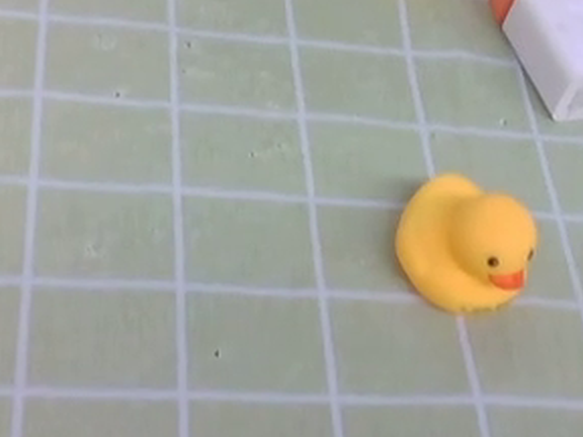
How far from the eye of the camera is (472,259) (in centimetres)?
40.0

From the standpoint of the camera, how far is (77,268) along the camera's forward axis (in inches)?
15.88

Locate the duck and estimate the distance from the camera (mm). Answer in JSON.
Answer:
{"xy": [466, 245], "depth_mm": 401}

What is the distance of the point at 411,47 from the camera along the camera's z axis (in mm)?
504

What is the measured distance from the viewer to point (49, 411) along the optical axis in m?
0.369

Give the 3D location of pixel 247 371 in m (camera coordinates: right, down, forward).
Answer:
(-0.014, 0.049, 0.391)

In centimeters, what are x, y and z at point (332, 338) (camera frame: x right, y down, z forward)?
(1.4, 4.0, 40.5)

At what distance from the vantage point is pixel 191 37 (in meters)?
0.481

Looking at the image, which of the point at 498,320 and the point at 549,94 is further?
the point at 549,94

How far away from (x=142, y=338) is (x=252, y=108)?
113mm

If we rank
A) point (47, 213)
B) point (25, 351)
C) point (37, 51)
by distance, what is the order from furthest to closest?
1. point (37, 51)
2. point (47, 213)
3. point (25, 351)

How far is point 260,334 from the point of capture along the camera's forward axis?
40.1 centimetres

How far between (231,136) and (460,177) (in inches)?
3.39

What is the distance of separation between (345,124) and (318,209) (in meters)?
0.046

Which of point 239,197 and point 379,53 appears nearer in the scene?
point 239,197

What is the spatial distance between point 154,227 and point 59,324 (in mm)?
51

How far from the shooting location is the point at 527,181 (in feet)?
1.538

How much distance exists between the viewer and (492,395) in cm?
40.3
